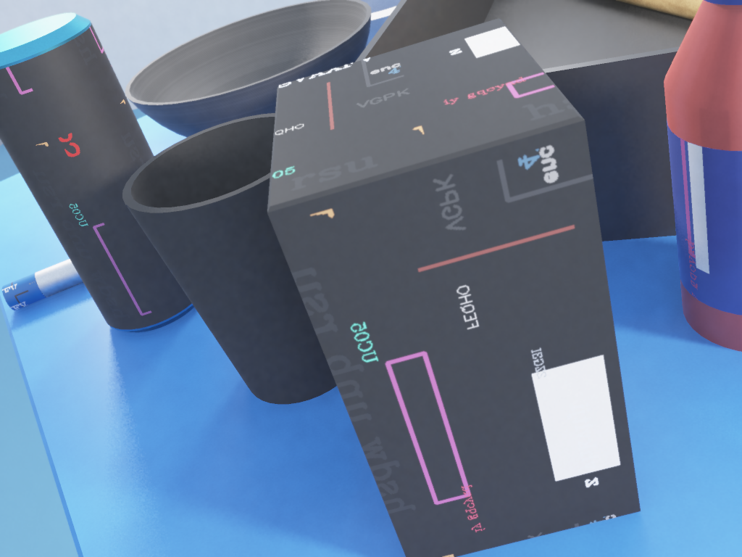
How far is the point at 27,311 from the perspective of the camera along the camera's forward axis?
0.42 metres

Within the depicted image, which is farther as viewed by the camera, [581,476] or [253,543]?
[253,543]

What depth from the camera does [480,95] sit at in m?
0.17

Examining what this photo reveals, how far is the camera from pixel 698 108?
215 millimetres

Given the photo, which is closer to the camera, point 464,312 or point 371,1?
point 464,312

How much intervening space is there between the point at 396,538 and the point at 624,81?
0.17m

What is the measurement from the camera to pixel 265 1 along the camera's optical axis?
3.48 m

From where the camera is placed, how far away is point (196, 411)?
0.31m

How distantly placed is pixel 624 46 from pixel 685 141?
10.95 inches

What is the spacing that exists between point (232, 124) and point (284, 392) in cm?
10.0

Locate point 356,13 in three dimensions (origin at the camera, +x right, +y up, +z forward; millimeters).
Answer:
(-10, 183, 546)

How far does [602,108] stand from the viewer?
29.0 cm

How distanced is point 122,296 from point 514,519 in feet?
0.69

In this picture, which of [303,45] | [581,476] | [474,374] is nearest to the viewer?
[474,374]

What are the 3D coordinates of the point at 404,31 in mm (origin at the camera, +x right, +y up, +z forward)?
(18, 130, 417)

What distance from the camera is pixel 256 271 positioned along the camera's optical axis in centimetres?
25.4

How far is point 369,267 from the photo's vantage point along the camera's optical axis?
6.57 inches
